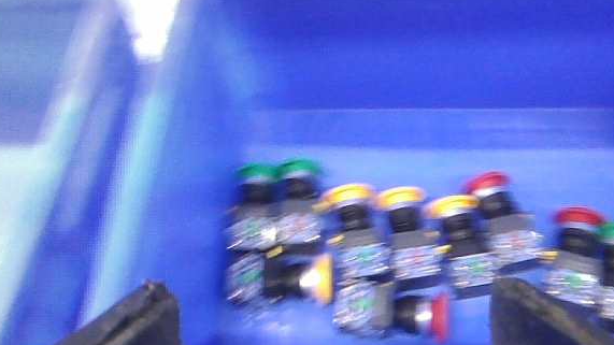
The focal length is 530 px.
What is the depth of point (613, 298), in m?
0.368
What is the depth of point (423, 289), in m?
0.400
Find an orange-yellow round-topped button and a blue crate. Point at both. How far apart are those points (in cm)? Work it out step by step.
Orange-yellow round-topped button: pixel (404, 193), depth ≈ 42.0 cm
Blue crate: pixel (428, 75), depth ≈ 45.7 cm
Offset across the image ≈ 10.6 cm
Depth offset = 45.7 - 42.0 = 3.7 cm
Total distance = √(offset across the image² + depth offset²) = √(10.6² + 3.7²) = 11.2 cm
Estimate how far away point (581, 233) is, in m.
0.392
